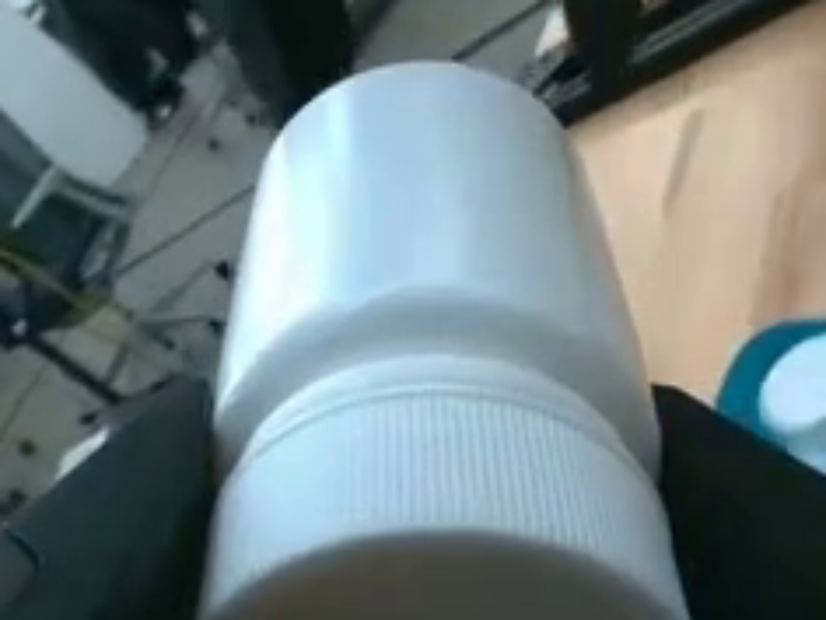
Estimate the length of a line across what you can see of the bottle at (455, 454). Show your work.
Actual span ≈ 3.5 cm
Edge pixels: (217, 499), (657, 417)
Span in pixels = √((657 − 217)² + (499 − 417)²) = 448 px
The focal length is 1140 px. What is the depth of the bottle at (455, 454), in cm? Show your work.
Depth = focal length × actual span / span in pixels = 1140 × 3.5 / 448 = 8.9 cm
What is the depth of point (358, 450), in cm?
7.8
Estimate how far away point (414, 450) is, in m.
0.08
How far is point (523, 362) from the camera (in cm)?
8.8
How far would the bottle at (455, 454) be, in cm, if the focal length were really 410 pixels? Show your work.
Depth = focal length × actual span / span in pixels = 410 × 3.5 / 448 = 3.2 cm
